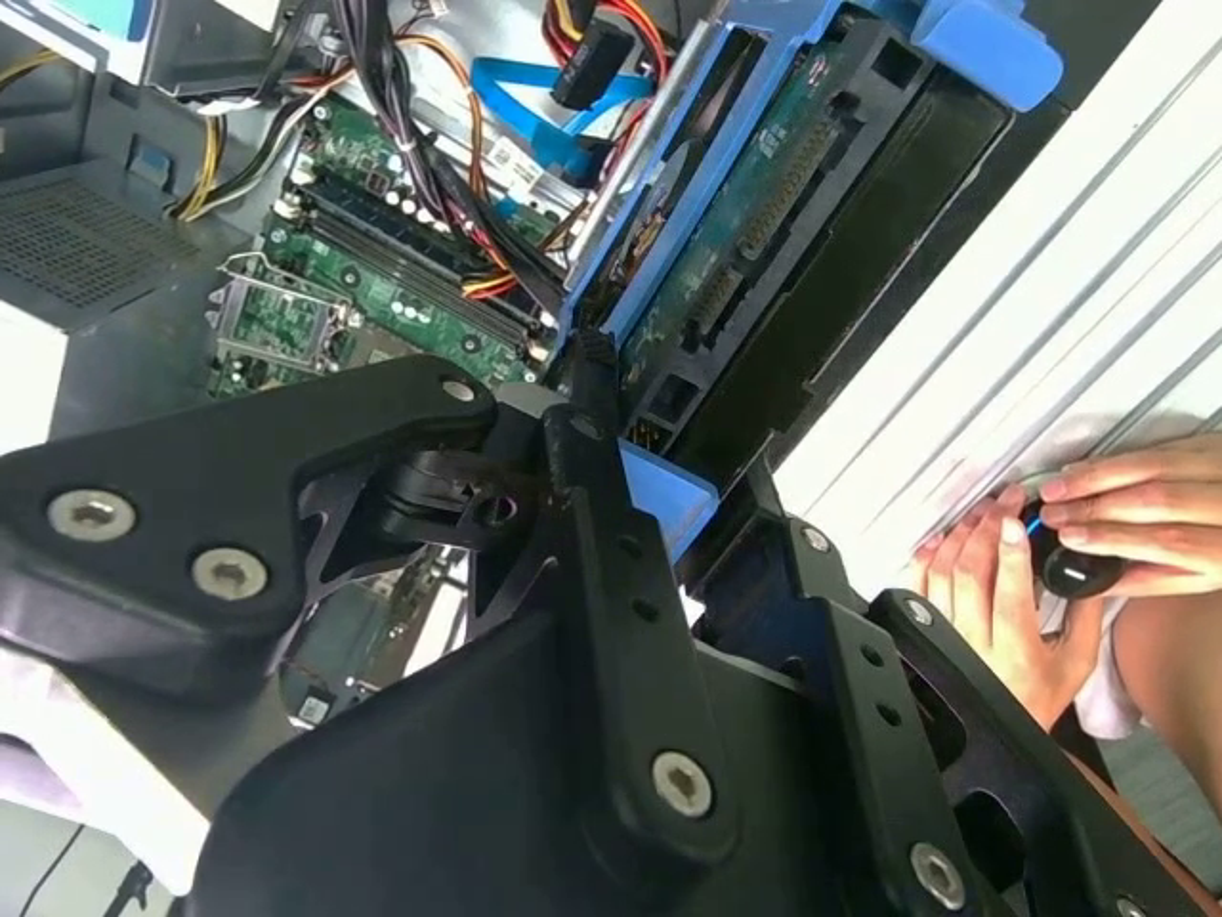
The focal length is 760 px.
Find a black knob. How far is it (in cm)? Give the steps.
Position in the image: (1072, 574)
Opposite edges: (1027, 533), (1105, 589)
Size in the image = √((1105 − 1027)² + (589 − 533)²) = 96 px
Real size ≈ 5.4 cm
Depth = focal length × real size / size in the image = 760 × 5.4 / 96 = 42.8 cm
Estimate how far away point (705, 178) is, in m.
0.13
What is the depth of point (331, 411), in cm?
9.1
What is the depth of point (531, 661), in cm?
7.7
